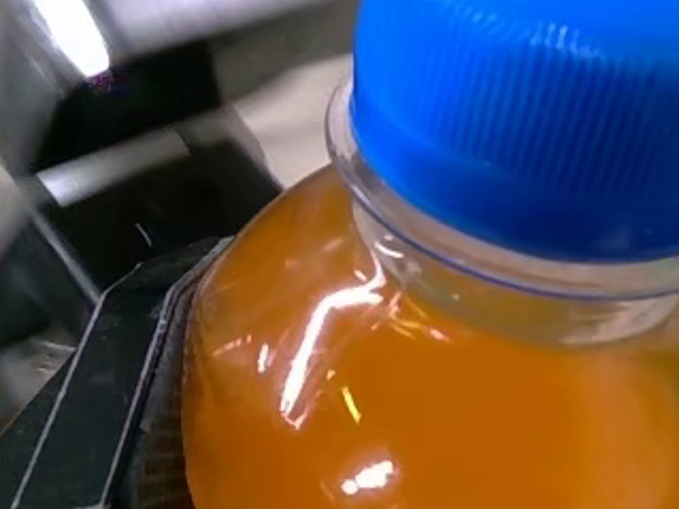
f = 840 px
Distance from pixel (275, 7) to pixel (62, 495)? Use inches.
2.1
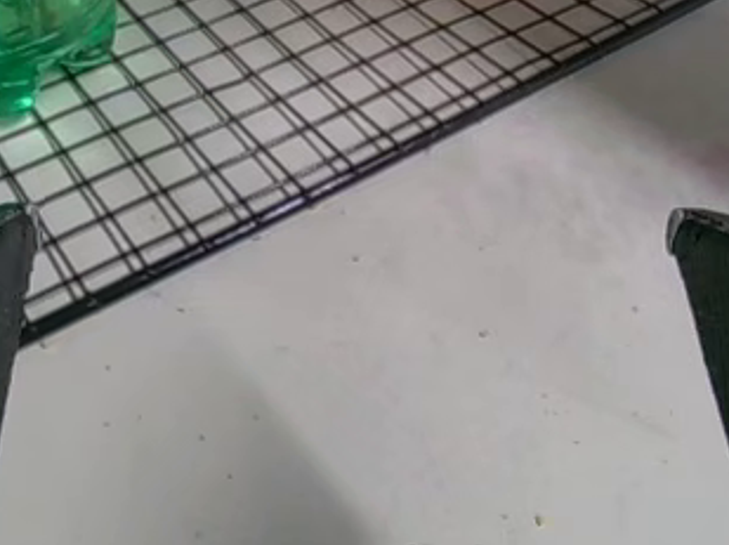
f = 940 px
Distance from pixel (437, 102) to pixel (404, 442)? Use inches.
3.7
